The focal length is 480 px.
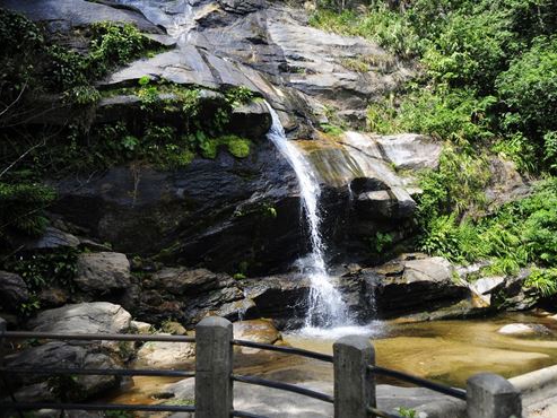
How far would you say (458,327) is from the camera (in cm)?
1153

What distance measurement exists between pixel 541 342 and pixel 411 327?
2.95 m

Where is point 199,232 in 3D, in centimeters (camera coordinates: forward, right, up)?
(1137, -183, -54)

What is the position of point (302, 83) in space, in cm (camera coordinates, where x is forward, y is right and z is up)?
(1903, 95, 500)

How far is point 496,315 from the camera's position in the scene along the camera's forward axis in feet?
41.3

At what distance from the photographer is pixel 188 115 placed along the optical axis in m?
12.0

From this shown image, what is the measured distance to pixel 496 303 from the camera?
12775 millimetres

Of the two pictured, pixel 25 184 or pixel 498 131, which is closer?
pixel 25 184

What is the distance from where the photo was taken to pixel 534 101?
17.0m

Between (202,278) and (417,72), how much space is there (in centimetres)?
1481

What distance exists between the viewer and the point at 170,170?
37.9ft

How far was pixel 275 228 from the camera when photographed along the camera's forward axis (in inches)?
478

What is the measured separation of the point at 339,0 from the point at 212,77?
47.8 ft

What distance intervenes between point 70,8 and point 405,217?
10876 millimetres

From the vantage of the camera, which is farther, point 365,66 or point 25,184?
point 365,66

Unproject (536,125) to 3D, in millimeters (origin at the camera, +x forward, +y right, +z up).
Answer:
(17738, 9904, 3198)

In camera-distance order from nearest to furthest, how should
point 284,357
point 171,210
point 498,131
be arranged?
1. point 284,357
2. point 171,210
3. point 498,131

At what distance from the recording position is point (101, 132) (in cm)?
1136

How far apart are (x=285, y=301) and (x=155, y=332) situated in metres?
3.31

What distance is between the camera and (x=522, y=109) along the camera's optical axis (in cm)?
1752

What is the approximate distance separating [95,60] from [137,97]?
4.86 ft

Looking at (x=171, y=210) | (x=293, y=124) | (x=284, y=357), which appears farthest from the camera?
(x=293, y=124)
